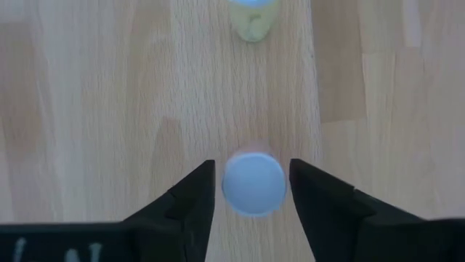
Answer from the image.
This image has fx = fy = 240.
1. my fingertips and the white-capped bottle @ [252, 13], less than 1.3 inches apart? True or false?
false
2. How far is the white cap @ [254, 182] from my fingertips?
Approximately 0.6 inches.
